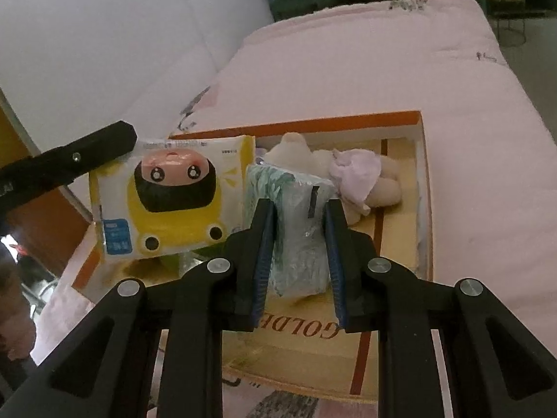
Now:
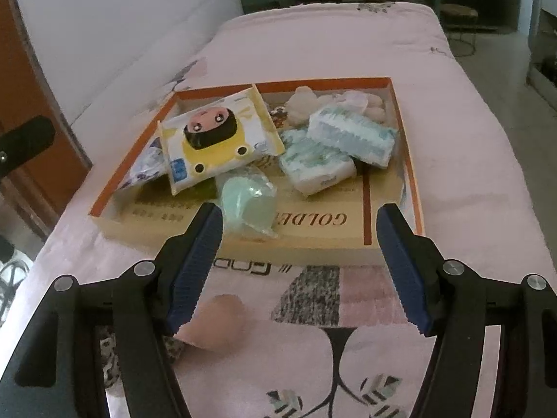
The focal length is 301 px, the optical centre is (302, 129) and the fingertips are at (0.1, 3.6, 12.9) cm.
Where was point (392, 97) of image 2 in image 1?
[423, 140]
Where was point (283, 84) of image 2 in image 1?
[289, 125]
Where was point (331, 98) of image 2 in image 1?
[330, 158]
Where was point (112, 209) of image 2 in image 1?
[98, 280]
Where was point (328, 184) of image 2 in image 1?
[315, 291]
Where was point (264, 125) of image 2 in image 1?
[246, 197]
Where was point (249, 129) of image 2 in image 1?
[228, 202]
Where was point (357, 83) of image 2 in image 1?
[378, 120]
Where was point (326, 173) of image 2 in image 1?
[312, 277]
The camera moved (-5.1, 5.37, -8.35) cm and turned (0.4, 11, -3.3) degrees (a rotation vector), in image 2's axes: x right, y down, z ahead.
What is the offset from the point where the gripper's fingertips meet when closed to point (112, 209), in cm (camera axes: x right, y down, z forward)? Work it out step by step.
Match in image 1: (98, 280)
Lens distortion: too large to triangulate
Depth by eye ≈ 26.3 cm
Right of the camera ≈ -20.0 cm
Down from the camera ≈ 8.4 cm
Offset = (right, down, depth) - fingertips = (-20.0, 8.4, 26.3) - (0.1, 3.6, 12.9) = (-20.1, 4.8, 13.4) cm
Would closing now pinch that exact spot? no
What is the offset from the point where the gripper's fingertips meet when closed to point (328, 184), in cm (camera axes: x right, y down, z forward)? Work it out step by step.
Match in image 1: (315, 291)
Lens distortion: too large to triangulate
Depth by eye ≈ 25.1 cm
Right of the camera = (x - centre x) · depth / focal length = (328 - 302) · 25.1 / 301 = 2.2 cm
Down from the camera = (y - centre y) · depth / focal length = (184 - 129) · 25.1 / 301 = 4.6 cm
Offset = (right, down, depth) - fingertips = (2.2, 4.6, 25.1) - (0.1, 3.6, 12.9) = (2.1, 1.0, 12.2) cm
Would closing now pinch that exact spot? no
